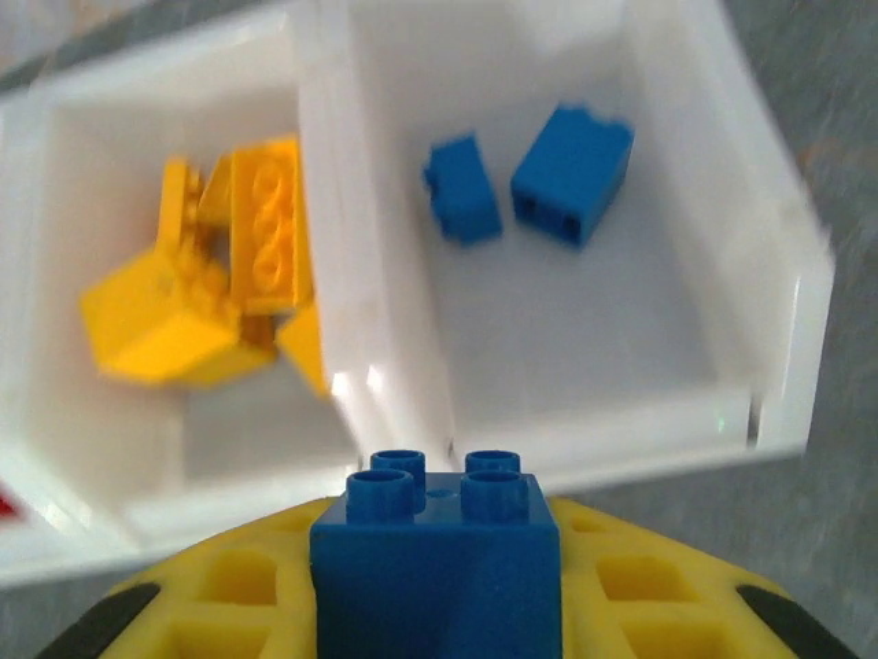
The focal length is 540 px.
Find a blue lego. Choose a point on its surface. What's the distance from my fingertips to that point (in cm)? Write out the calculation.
Where the fingertips would meet: at (446, 526), depth ≈ 9.3 cm
Blue lego: at (436, 556), depth ≈ 6.0 cm
Ahead = object depth - fingertip depth = 6.0 - 9.3 = -3.3 cm
Right of the fingertips ≈ -0.1 cm
Down from the fingertips ≈ -0.9 cm
Total distance = √(ahead² + right² + down²) = √((-3.3)² + (-0.1)² + (-0.9)²) = 3.4 cm
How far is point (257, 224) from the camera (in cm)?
20.5
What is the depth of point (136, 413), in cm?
21.0
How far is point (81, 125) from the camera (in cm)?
21.0
